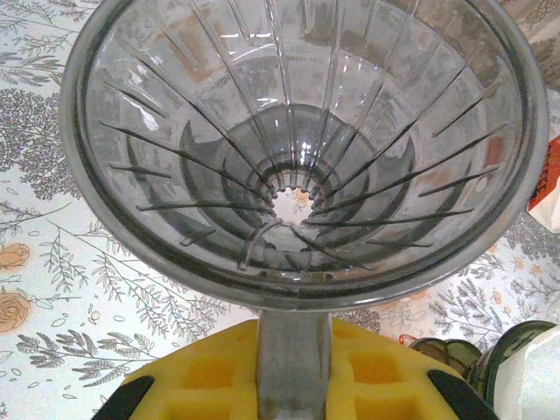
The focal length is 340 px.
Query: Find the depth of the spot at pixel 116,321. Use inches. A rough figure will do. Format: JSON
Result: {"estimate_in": 10}
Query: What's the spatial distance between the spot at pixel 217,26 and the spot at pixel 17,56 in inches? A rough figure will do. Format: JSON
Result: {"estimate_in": 12}
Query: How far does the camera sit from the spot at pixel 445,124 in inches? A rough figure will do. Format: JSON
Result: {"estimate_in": 5}
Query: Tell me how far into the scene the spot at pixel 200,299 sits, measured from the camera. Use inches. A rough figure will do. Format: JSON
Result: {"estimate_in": 11}
